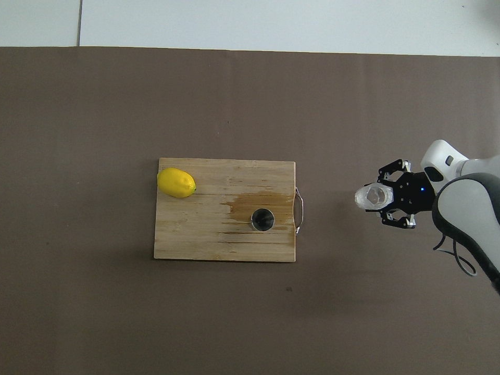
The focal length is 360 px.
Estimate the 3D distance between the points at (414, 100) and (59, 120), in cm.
90.6
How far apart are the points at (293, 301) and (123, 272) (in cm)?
41.2
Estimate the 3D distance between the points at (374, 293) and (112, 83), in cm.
83.4
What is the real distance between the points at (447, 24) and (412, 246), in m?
0.599
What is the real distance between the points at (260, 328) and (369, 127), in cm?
56.4
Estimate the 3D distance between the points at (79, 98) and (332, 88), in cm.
64.9
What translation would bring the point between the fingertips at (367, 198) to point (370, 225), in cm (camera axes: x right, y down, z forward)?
3.4, 7.0, 7.1
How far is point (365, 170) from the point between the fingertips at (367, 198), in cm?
11.4
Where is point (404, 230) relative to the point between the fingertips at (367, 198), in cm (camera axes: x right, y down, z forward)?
11.4, 8.1, 6.1
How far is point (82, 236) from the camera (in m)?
0.857
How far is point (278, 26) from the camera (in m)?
0.945
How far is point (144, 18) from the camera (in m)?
0.942
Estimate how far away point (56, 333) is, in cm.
81.8
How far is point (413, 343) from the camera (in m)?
0.831
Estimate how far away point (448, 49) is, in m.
0.938
